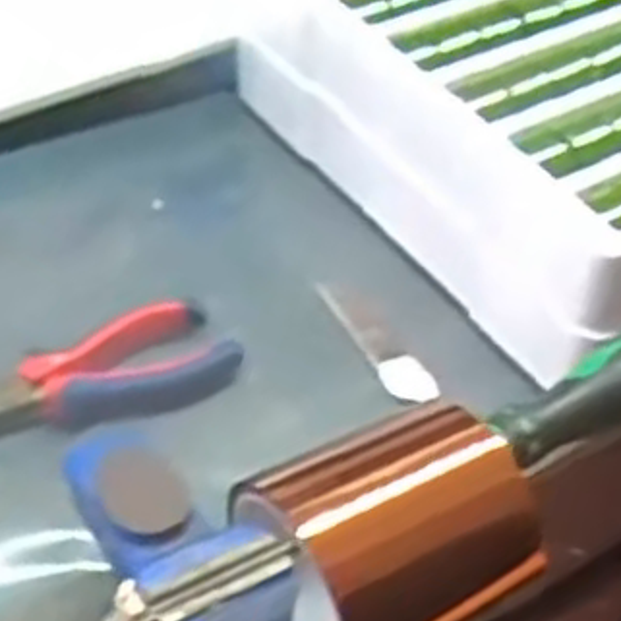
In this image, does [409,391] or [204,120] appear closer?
[409,391]

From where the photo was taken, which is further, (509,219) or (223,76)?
(223,76)

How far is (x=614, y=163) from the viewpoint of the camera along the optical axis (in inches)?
21.15

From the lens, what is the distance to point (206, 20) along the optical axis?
0.748 meters

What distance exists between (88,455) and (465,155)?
0.235 metres

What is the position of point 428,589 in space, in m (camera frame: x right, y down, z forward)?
(0.043, 0.102, 0.428)

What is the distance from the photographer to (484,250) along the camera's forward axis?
57.3 cm

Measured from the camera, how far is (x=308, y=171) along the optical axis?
27.63 inches

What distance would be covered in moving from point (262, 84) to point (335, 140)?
75 mm

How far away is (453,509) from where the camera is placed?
17.23 inches

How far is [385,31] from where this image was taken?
606 millimetres

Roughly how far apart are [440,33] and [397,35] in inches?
1.03

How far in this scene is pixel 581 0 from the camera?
647 millimetres

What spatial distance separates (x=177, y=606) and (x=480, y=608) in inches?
4.45

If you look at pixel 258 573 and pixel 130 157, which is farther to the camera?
pixel 130 157

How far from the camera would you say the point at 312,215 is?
70.3 cm

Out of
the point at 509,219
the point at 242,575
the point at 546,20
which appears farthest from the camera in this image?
the point at 546,20

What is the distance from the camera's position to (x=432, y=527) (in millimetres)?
433

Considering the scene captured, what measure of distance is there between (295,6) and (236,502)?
326 millimetres

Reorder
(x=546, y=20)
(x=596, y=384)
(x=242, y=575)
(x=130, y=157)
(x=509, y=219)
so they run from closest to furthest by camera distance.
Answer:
1. (x=242, y=575)
2. (x=596, y=384)
3. (x=509, y=219)
4. (x=546, y=20)
5. (x=130, y=157)

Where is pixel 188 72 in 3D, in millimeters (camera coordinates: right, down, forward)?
(-73, -143, 751)

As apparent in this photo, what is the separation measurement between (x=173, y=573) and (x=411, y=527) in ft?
0.296

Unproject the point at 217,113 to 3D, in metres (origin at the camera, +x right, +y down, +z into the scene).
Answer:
(-0.054, -0.115, 0.726)
